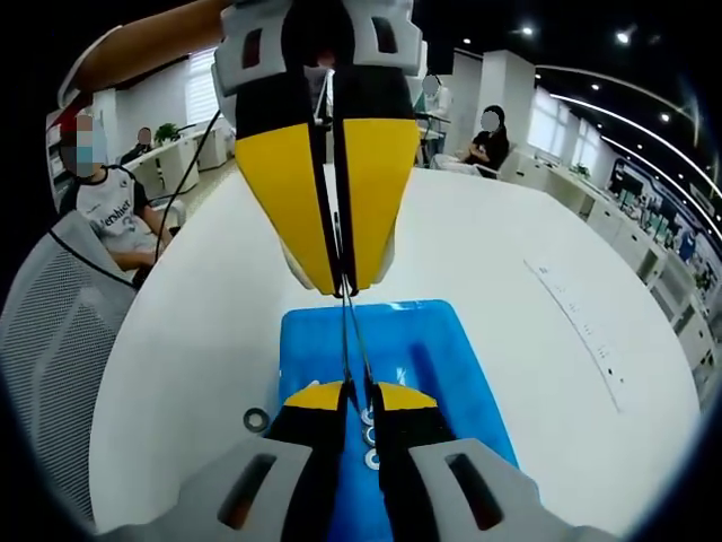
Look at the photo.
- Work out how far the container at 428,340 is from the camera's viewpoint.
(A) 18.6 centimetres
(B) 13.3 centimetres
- (A)
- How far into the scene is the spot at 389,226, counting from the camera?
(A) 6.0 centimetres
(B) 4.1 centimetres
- (A)
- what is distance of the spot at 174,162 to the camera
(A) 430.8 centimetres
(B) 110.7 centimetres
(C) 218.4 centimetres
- (C)
